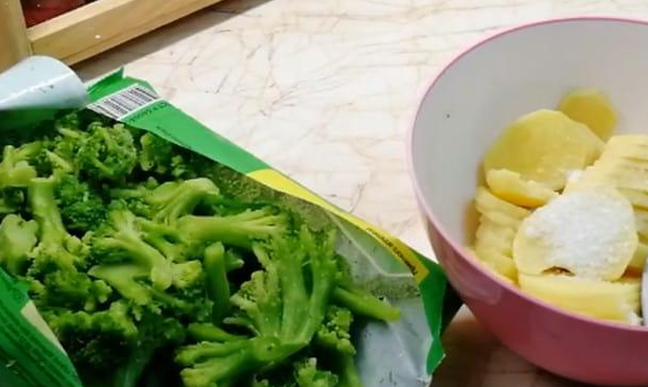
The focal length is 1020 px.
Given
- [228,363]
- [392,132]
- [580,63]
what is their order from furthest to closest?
[392,132] > [580,63] > [228,363]

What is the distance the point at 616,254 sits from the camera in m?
0.55

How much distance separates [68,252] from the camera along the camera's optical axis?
0.55 m

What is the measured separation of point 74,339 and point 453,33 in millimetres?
503

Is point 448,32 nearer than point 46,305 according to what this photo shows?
No

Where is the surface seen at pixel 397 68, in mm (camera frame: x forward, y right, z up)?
(863, 62, 106)

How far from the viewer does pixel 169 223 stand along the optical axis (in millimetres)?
588

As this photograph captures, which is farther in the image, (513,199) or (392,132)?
(392,132)

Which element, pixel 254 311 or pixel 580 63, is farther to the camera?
pixel 580 63

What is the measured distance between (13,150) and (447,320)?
0.93 feet

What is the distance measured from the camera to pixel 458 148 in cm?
63

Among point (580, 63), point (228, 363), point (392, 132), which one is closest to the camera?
point (228, 363)

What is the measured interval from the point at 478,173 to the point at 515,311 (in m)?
0.15

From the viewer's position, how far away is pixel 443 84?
0.61 metres

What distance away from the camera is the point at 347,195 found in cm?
73

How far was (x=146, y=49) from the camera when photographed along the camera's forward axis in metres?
0.90

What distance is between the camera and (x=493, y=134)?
0.65 meters

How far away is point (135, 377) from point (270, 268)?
0.31 feet

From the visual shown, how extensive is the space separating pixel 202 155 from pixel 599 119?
0.26m

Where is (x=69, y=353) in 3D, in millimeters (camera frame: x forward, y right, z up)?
(523, -132, -83)

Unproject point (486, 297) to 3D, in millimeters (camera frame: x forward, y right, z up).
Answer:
(517, 82, -53)

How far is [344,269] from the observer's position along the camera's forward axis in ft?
1.90

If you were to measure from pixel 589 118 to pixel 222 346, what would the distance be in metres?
0.29
